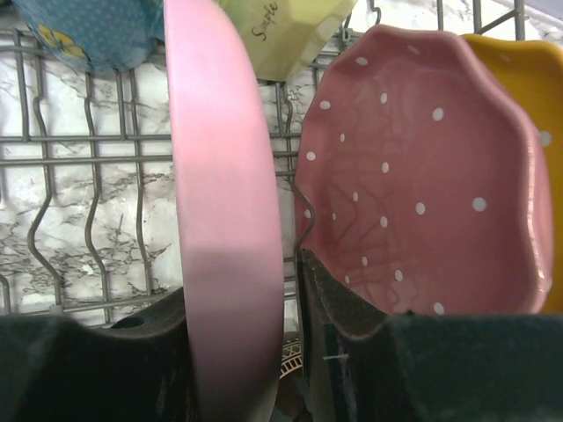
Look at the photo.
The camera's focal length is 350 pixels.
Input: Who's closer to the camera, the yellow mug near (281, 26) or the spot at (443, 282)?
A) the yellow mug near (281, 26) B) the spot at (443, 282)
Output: B
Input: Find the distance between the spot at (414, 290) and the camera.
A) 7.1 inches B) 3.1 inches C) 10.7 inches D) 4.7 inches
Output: A
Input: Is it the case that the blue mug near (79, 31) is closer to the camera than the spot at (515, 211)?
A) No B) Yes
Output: A
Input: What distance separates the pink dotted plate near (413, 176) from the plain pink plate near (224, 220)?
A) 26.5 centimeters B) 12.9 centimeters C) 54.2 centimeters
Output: B
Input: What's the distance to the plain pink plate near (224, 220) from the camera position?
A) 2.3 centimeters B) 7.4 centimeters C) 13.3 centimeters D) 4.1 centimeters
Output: B
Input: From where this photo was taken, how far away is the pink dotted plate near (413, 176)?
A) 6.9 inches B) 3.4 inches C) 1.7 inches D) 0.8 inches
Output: A
